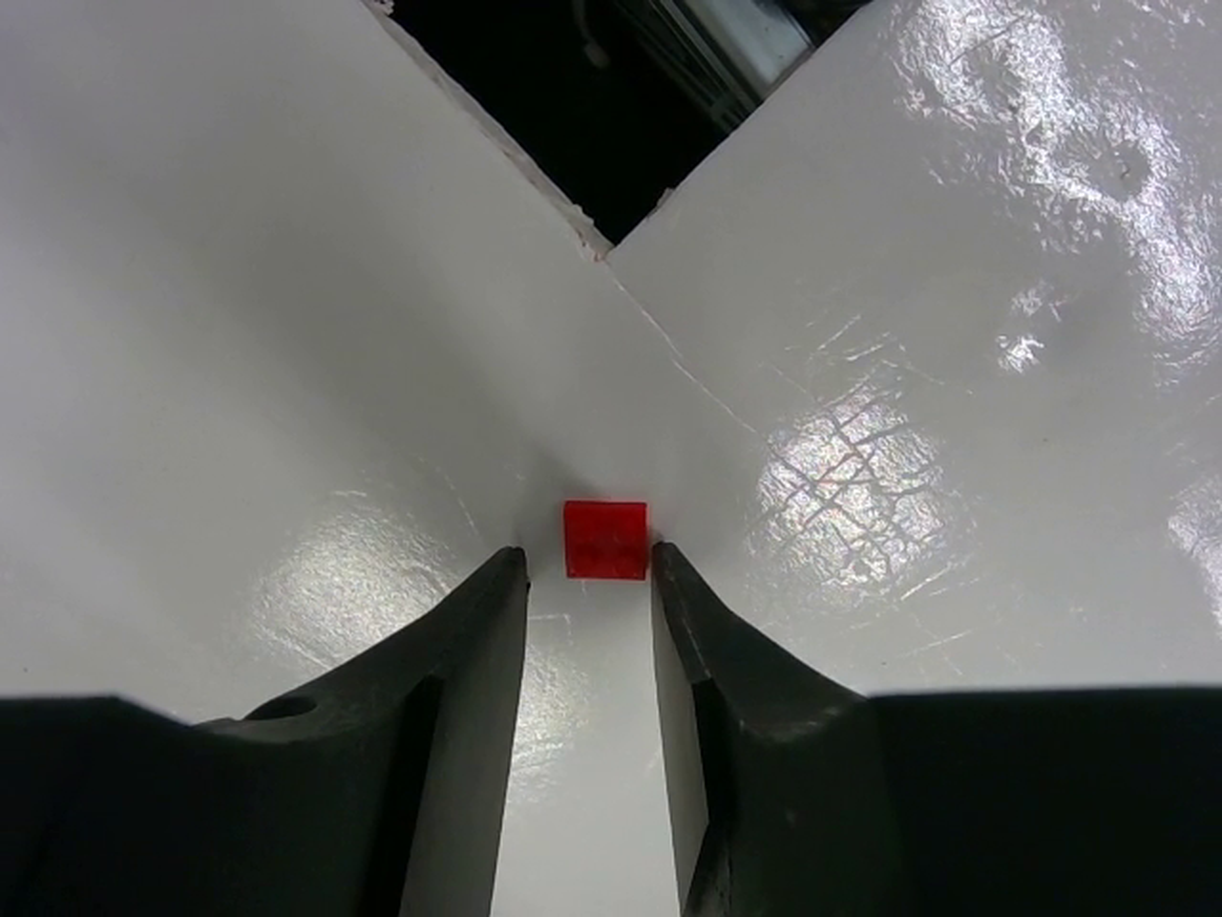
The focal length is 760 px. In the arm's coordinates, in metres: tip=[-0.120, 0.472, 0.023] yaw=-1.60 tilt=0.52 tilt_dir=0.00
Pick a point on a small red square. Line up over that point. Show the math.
Small red square: at (604, 533)
Spot straight below the gripper: (589, 555)
Offset right in the picture ≈ 0.004 m
Offset up in the picture ≈ 0.005 m
Picture right, in the arm's axes = (cos(yaw), sin(yaw)) = (cos(-1.60), sin(-1.60)) = (-0.029, -1.000)
Picture up, in the arm's axes = (-sin(yaw), cos(yaw)) = (1.000, -0.029)
Move = offset right * picture right + offset up * picture up = 0.004 * (-0.029, -1.000) + 0.005 * (1.000, -0.029) = (0.005, -0.004) m
Goal = tip + move = (-0.120, 0.472) + (0.005, -0.004) = (-0.115, 0.468) m
Length of the move = sqrt(0.005^2 + (-0.004)^2) = 0.006 m
Already lined up (within 0.02 m)? 0.006 < 0.02, so yes
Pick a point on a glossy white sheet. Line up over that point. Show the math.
Glossy white sheet: at (898, 367)
Spot straight below the gripper: (589, 555)
Offset right in the picture ≈ 0.056 m
Offset up in the picture ≈ 0.039 m
Picture right, in the arm's axes = (cos(yaw), sin(yaw)) = (cos(-1.60), sin(-1.60)) = (-0.029, -1.000)
Picture up, in the arm's axes = (-sin(yaw), cos(yaw)) = (1.000, -0.029)
Move = offset right * picture right + offset up * picture up = 0.056 * (-0.029, -1.000) + 0.039 * (1.000, -0.029) = (0.037, -0.057) m
Goal = tip + move = (-0.120, 0.472) + (0.037, -0.057) = (-0.083, 0.415) m
Length of the move = sqrt(0.037^2 + (-0.057)^2) = 0.068 m
Already lined up (within 0.02 m)? 0.068 >= 0.02, so no
